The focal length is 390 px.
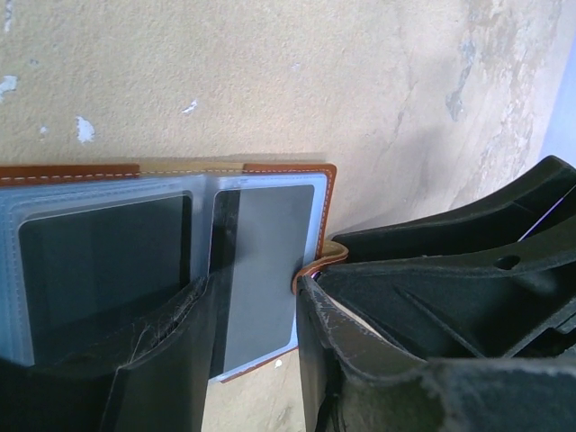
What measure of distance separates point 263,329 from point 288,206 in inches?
2.37

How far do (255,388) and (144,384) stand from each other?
0.16 metres

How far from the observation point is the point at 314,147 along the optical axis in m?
0.19

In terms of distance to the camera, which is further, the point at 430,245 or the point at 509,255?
the point at 430,245

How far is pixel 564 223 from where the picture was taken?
5.93 inches

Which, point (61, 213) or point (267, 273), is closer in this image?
point (61, 213)

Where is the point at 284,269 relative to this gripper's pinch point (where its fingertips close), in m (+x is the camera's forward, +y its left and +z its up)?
(0.035, -0.011, 0.001)

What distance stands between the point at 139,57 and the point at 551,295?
0.17m

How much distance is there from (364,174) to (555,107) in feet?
1.58

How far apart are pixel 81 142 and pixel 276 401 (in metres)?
0.19

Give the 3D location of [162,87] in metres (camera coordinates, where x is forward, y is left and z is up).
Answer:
(0.124, 0.041, 0.042)

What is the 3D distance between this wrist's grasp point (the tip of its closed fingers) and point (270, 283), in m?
0.03

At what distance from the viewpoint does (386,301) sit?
0.593 feet

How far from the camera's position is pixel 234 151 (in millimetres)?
154

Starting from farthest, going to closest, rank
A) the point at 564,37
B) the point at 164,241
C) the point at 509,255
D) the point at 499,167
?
the point at 564,37 > the point at 499,167 > the point at 509,255 > the point at 164,241

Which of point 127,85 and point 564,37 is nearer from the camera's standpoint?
point 127,85

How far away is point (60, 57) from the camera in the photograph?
0.10 m

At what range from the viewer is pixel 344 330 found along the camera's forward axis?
0.296 ft

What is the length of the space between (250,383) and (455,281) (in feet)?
0.39

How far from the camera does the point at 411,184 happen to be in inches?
11.06

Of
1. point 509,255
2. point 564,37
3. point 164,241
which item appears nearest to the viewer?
point 164,241

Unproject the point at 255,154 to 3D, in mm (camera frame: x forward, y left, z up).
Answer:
(162, 14, 26)

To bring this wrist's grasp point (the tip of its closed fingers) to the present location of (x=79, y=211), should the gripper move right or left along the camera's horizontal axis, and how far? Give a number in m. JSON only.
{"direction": "left", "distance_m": 0.047}

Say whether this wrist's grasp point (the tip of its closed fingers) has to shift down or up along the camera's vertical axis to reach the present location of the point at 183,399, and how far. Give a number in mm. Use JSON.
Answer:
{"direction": "down", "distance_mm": 18}

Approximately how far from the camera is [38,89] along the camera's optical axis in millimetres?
99

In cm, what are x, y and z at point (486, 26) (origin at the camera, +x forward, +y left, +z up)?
(30.1, -15.2, 14.6)

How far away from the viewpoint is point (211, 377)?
16.9 centimetres
